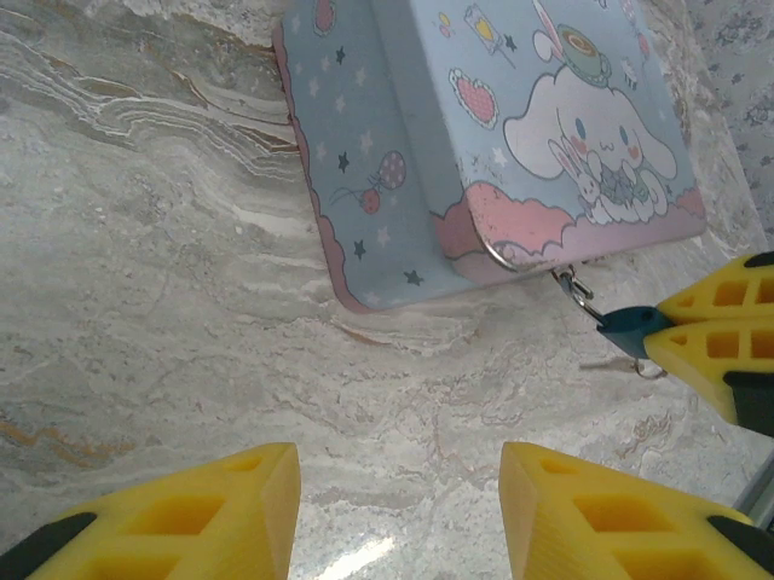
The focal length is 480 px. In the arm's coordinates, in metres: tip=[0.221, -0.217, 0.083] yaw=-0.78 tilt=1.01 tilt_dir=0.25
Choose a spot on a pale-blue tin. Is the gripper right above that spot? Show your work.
Pale-blue tin: pixel (484, 133)
Going straight down, the gripper lands at: (248, 464)
Gap right in the image ≈ 0.024 m
Gap up in the image ≈ 0.085 m
Image right, in the arm's axes = (cos(yaw), sin(yaw)) = (cos(-0.78), sin(-0.78)) = (0.711, -0.703)
Image up, in the arm's axes = (-sin(yaw), cos(yaw)) = (0.703, 0.711)
Move = gap right × image right + gap up × image up = 0.024 × (0.711, -0.703) + 0.085 × (0.703, 0.711) = (0.077, 0.044) m
Goal = tip + move = (0.221, -0.217) + (0.077, 0.044) = (0.298, -0.173) m
Length of the move = √(0.077² + 0.044²) = 0.089 m
Lined up (within 0.02 m)? 0.089 ≥ 0.02, so no
